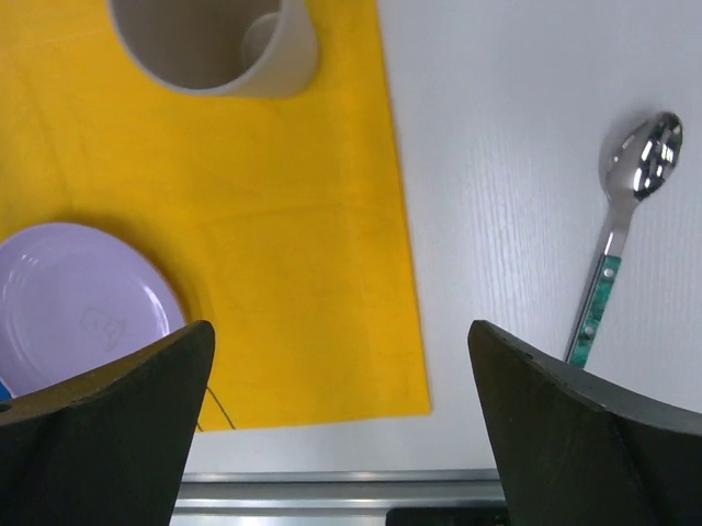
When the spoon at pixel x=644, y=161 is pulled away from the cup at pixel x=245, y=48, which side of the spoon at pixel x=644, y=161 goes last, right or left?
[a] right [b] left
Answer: [b] left
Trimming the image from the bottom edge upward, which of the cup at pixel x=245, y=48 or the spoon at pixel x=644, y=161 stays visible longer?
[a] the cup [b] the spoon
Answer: [a] the cup
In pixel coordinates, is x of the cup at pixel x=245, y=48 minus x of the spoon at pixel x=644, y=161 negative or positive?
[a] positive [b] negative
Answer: [b] negative
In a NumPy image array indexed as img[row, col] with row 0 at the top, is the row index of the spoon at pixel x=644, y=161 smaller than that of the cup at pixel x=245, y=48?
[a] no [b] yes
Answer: [a] no
